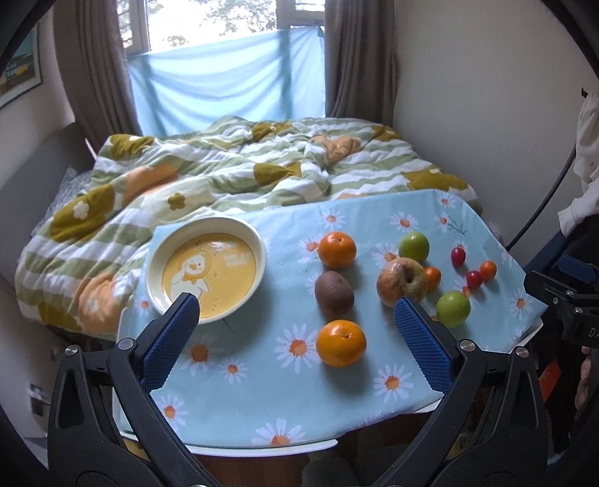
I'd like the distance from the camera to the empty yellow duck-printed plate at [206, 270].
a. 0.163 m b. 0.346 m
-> b
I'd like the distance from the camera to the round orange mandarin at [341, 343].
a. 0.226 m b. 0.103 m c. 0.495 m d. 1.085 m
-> a
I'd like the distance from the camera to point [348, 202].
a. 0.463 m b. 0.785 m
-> a
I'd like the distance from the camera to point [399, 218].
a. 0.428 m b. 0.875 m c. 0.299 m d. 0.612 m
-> a
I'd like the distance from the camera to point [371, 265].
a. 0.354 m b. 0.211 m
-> a
